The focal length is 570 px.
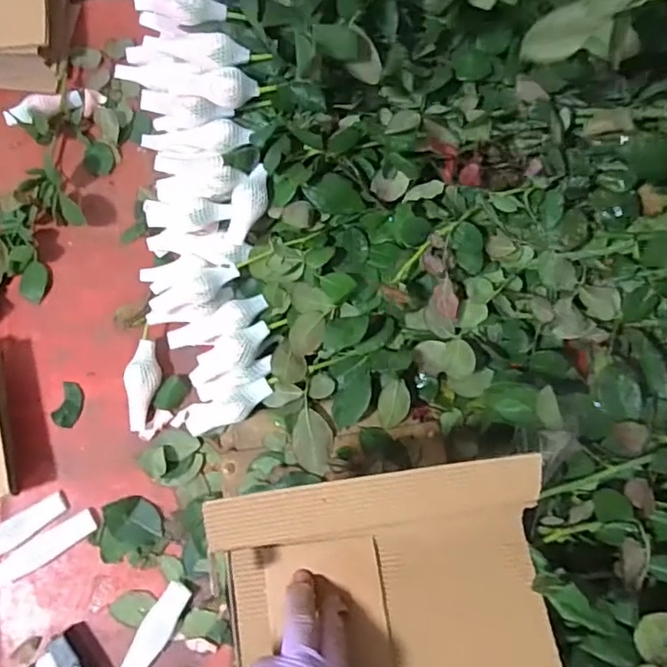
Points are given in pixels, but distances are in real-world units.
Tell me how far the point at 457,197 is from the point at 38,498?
0.469 meters

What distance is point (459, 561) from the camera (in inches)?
17.08

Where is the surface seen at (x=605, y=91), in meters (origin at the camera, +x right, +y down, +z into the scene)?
(0.273, -0.246, 0.576)

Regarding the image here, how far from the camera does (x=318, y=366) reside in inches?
21.39

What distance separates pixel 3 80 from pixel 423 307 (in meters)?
0.559

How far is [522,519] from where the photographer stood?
1.435 feet

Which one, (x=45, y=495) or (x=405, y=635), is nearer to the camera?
(x=405, y=635)

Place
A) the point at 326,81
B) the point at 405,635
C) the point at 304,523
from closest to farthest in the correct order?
the point at 304,523 < the point at 405,635 < the point at 326,81

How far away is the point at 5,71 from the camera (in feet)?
1.997

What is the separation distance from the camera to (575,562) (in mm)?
465

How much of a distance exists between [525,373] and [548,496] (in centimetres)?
13.0

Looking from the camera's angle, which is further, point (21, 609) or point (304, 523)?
point (21, 609)

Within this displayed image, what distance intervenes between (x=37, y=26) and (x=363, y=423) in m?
0.564

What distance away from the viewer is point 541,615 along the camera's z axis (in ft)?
1.384

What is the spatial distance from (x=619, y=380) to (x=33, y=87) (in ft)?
2.271

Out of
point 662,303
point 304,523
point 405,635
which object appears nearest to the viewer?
point 304,523

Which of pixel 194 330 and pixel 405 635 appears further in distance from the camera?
pixel 194 330

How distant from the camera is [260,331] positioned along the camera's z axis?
1.715 ft

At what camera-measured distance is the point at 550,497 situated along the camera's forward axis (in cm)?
48.4

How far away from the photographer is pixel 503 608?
42.5cm

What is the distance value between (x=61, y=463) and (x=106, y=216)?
0.857 ft

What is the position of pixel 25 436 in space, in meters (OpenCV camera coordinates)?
(-0.294, 0.097, 0.530)

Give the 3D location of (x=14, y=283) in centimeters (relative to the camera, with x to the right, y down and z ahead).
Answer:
(-33.2, -5.2, 56.3)
